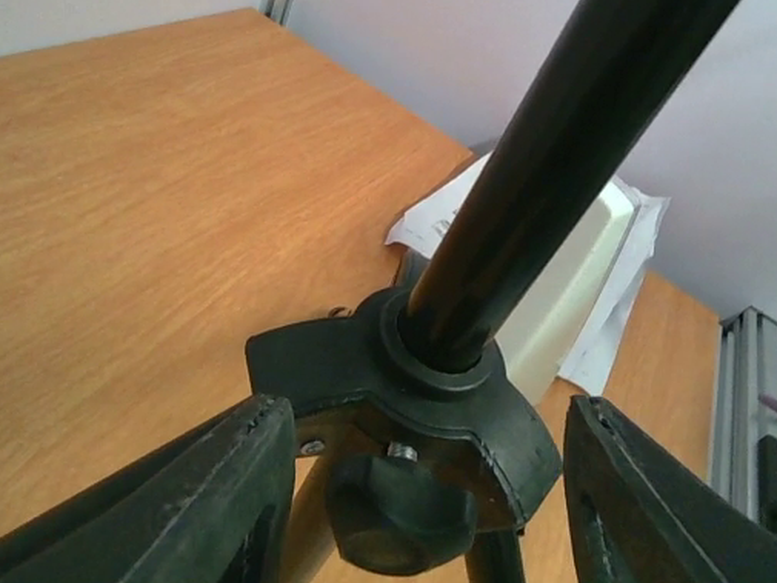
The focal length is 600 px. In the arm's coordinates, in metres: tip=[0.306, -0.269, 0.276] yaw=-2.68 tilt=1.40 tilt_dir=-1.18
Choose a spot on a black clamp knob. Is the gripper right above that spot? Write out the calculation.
Black clamp knob: at (402, 522)
Going straight down, the gripper lands at: (401, 470)
Gap right in the image: about 0.000 m
Gap up in the image: about -0.009 m
Image right, in the arm's axes = (cos(yaw), sin(yaw)) = (cos(-2.68), sin(-2.68)) = (-0.895, -0.445)
Image up, in the arm's axes = (-sin(yaw), cos(yaw)) = (0.445, -0.895)
Move = gap right * image right + gap up * image up = 0.000 * (-0.895, -0.445) + (-0.009) * (0.445, -0.895) = (-0.004, 0.008) m
New position = tip + move = (0.306, -0.269) + (-0.004, 0.008) = (0.302, -0.261) m
Length of the move = sqrt((-0.004)^2 + 0.008^2) = 0.009 m
Lined up (within 0.02 m)? 0.009 < 0.02, so yes
